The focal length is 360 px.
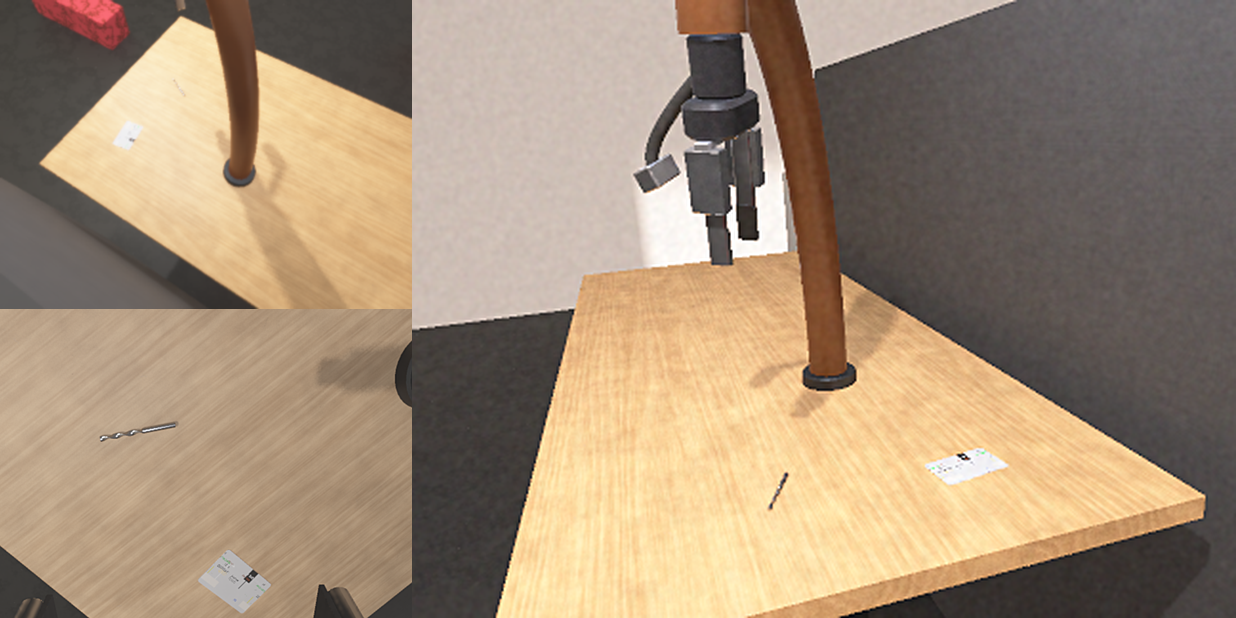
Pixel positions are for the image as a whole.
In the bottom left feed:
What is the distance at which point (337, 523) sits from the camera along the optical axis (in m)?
0.464

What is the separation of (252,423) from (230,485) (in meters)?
0.073

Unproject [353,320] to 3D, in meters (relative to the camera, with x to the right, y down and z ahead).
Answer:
(0.156, -0.152, 0.384)

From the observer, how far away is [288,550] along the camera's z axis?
0.457 m

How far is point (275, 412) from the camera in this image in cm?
39.3

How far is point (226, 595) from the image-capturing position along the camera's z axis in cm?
45.2

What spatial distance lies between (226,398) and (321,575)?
278mm

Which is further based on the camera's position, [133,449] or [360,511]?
[360,511]

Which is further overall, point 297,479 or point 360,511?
point 360,511

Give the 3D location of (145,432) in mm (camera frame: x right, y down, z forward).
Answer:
(-60, -32, 356)

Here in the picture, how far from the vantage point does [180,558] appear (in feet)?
1.375

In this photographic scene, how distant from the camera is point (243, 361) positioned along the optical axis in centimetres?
36.6

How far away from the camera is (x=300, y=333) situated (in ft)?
1.222

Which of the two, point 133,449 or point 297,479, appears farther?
point 297,479

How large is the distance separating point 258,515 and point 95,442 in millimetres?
205

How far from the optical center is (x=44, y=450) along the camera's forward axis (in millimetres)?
341

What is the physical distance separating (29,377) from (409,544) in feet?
1.697
